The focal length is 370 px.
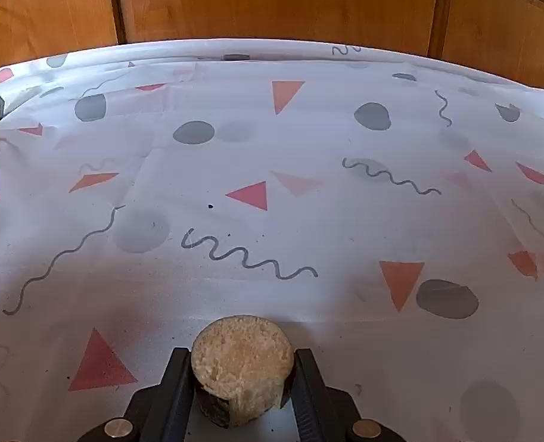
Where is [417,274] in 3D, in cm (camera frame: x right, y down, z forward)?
(7.0, 2.4, 16.6)

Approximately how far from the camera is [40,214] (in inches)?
7.37

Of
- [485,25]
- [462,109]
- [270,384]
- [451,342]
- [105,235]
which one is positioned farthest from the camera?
[485,25]

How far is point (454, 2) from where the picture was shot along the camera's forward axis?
0.35 metres

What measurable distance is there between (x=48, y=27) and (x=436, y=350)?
20.99 inches

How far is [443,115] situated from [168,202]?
23.4 centimetres

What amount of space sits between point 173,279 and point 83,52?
14.36 inches

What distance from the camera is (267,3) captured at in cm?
37.4

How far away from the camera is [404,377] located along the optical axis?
0.405 ft

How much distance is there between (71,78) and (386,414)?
0.46 m

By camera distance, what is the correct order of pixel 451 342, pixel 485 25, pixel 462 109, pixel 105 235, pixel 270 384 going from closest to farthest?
1. pixel 270 384
2. pixel 451 342
3. pixel 105 235
4. pixel 462 109
5. pixel 485 25

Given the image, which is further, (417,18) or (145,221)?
(417,18)

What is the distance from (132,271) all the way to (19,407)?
3.15 inches

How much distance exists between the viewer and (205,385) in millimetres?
99

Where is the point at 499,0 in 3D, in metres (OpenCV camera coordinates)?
(0.294, -0.288, 0.338)

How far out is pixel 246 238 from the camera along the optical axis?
0.596ft

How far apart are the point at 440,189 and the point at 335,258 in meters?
0.10

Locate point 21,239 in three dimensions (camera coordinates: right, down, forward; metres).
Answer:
(-0.139, 0.007, 0.170)

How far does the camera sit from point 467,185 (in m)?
0.23

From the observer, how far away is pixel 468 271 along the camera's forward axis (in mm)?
168

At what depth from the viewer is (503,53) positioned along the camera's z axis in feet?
1.25

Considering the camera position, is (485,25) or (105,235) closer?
(105,235)
